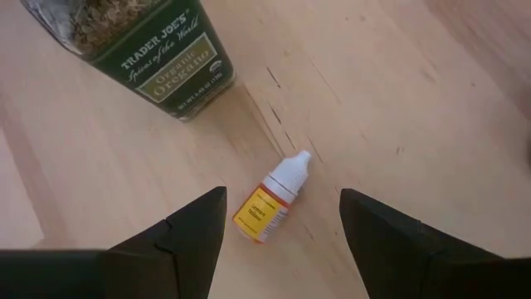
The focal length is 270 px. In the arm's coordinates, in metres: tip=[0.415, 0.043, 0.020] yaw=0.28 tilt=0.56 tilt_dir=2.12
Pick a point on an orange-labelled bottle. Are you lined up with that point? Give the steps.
Orange-labelled bottle: at (270, 203)
Spot straight below the gripper: (291, 196)
Error right in the image ≈ -0.009 m
Error up in the image ≈ -0.004 m
Image right, in the arm's axes = (cos(yaw), sin(yaw)) = (cos(0.28), sin(0.28)) = (0.961, 0.276)
Image up, in the arm's axes = (-sin(yaw), cos(yaw)) = (-0.276, 0.961)
Move = error right × image right + error up × image up = -0.009 × (0.961, 0.276) + (-0.004) × (-0.276, 0.961) = (-0.008, -0.006) m
Target = tip + move = (0.415, 0.043) + (-0.008, -0.006) = (0.407, 0.037) m
Length of the move = √((-0.008)² + (-0.006)²) = 0.010 m
Lined up (within 0.02 m)? 0.010 < 0.02, so yes
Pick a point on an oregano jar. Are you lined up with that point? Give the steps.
Oregano jar: at (142, 54)
Spot straight below the gripper: (291, 196)
Error right in the image ≈ -0.046 m
Error up in the image ≈ 0.046 m
Image right, in the arm's axes = (cos(yaw), sin(yaw)) = (cos(0.28), sin(0.28)) = (0.961, 0.276)
Image up, in the arm's axes = (-sin(yaw), cos(yaw)) = (-0.276, 0.961)
Move = error right × image right + error up × image up = -0.046 × (0.961, 0.276) + 0.046 × (-0.276, 0.961) = (-0.057, 0.032) m
Target = tip + move = (0.415, 0.043) + (-0.057, 0.032) = (0.358, 0.075) m
Length of the move = √((-0.057)² + 0.032²) = 0.065 m
Lined up (within 0.02 m)? 0.065 ≥ 0.02, so no
